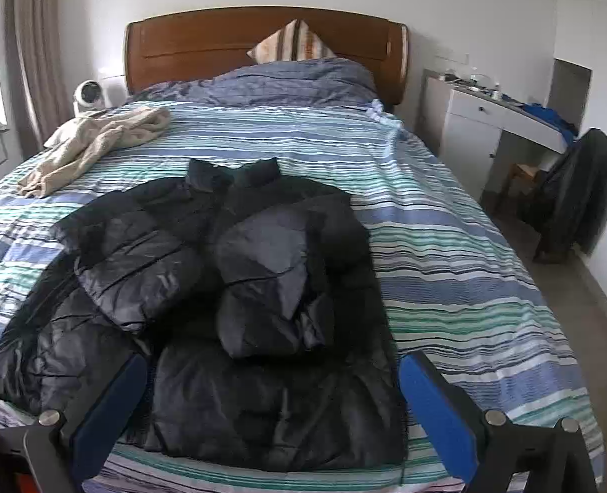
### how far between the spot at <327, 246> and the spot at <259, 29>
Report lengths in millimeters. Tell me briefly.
Straight-line distance, the spot at <327, 246> to the spot at <259, 29>: 1602mm.

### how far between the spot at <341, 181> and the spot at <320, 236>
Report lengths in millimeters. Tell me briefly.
Straight-line distance, the spot at <341, 181> to the spot at <320, 236>: 425mm.

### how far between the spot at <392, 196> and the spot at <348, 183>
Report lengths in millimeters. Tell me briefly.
Straight-line distance, the spot at <392, 196> to the spot at <348, 183>: 113mm.

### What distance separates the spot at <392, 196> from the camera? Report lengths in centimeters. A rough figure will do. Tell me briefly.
The distance between the lens and the spot at <392, 196> is 67cm.

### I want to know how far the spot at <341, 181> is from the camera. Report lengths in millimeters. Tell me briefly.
The range from the camera to the spot at <341, 181> is 726mm.

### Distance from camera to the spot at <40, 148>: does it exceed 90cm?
Yes.

